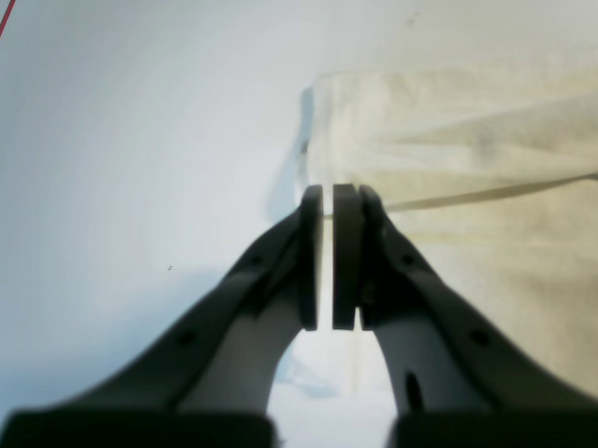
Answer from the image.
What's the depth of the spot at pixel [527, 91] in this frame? Its depth is about 18.7 cm.
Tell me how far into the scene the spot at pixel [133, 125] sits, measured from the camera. About 27.8 cm from the camera.
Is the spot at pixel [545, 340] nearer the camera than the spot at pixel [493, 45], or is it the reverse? I'd say the spot at pixel [545, 340].
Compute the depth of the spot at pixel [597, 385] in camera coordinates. Looks like 13.9 cm.
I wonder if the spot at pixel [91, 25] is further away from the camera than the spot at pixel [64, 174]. Yes
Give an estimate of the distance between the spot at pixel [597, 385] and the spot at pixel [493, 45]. Estimated: 20.0 cm.
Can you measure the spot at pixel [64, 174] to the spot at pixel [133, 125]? roughly 6.7 cm
